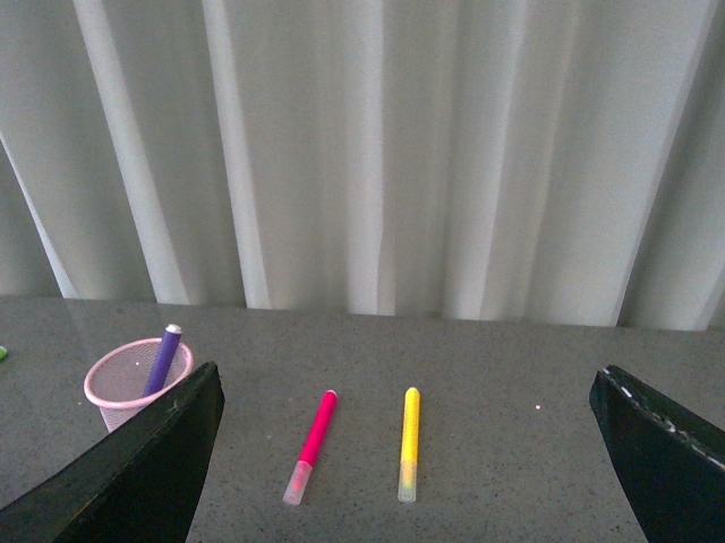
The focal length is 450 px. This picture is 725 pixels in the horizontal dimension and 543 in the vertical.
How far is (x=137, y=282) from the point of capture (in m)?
0.739

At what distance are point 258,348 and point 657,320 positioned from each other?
0.551m

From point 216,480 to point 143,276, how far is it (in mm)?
431

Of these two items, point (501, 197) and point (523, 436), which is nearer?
point (523, 436)

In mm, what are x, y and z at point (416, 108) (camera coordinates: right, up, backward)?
(64, 205, -543)

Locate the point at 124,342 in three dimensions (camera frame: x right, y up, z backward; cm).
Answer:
(-32.1, -8.8, -60.3)

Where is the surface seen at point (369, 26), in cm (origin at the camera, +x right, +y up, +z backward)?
(0.7, 26.3, -47.0)

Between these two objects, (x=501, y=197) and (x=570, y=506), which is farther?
(x=501, y=197)

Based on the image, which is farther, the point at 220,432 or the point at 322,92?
the point at 322,92

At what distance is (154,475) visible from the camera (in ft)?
0.245

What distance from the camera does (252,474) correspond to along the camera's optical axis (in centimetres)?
41.7

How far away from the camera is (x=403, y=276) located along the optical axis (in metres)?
0.650

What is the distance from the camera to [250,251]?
61.7 centimetres

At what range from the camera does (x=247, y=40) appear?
1.583 ft

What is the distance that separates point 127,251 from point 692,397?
78.8 cm

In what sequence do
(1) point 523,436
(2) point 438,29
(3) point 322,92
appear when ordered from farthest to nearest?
1. (3) point 322,92
2. (2) point 438,29
3. (1) point 523,436

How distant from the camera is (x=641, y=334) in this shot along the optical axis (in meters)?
0.600

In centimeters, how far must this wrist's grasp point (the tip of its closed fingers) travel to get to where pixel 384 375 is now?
44.9

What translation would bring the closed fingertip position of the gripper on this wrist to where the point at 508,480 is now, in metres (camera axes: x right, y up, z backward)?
(0.124, -0.162, -0.307)

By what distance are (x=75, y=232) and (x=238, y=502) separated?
1.612 ft

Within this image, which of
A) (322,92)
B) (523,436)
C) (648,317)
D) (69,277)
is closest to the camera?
(523,436)

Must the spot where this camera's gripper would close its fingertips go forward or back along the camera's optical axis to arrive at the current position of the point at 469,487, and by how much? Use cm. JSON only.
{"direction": "forward", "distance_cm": 30.2}

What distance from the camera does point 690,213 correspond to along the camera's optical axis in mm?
547

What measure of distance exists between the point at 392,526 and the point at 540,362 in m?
0.285

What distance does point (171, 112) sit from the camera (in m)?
0.562

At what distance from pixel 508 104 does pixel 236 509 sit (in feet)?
1.609

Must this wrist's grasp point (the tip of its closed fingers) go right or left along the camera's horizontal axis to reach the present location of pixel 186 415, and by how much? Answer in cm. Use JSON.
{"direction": "left", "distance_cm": 4.1}
